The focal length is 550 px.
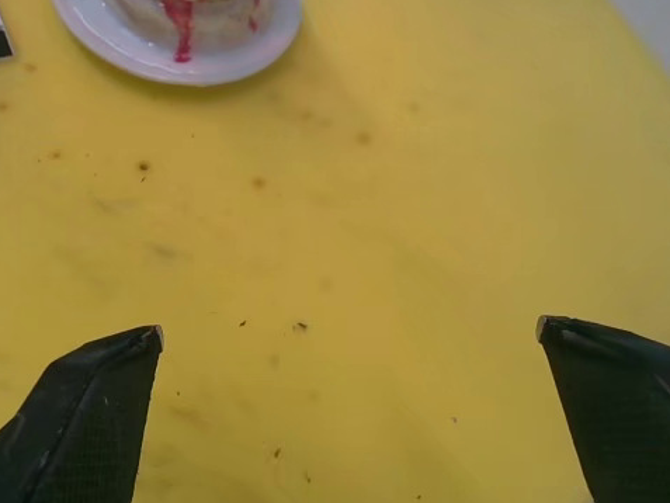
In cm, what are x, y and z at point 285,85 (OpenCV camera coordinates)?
(-2.5, -8.4, 28.0)

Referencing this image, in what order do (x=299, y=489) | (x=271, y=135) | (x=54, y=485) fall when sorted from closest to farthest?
(x=54, y=485) < (x=299, y=489) < (x=271, y=135)

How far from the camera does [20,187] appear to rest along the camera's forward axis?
0.725ft

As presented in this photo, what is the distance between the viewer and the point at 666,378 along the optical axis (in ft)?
0.237

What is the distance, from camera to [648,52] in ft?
1.212

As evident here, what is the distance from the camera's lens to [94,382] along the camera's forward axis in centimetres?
7.2

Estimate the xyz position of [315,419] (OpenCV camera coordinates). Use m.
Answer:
(-0.008, 0.067, 0.214)

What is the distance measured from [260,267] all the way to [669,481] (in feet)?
0.598

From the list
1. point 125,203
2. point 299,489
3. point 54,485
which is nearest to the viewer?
point 54,485

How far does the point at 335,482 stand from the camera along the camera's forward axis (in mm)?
206

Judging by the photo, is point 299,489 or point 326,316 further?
point 326,316

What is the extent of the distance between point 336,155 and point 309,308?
0.081 meters

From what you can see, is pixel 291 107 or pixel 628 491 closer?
pixel 628 491

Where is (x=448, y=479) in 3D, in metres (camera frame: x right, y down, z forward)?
(0.046, 0.093, 0.219)

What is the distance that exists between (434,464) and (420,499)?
15mm

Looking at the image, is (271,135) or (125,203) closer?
(125,203)

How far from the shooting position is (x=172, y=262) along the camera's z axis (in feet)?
0.738

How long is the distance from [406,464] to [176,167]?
0.161m

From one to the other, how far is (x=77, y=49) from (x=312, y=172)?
0.126 metres

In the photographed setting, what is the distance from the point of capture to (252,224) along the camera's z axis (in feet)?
0.794

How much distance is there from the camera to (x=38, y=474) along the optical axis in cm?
5.8

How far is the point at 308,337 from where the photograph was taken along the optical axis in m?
0.227

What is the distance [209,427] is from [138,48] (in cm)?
17.3
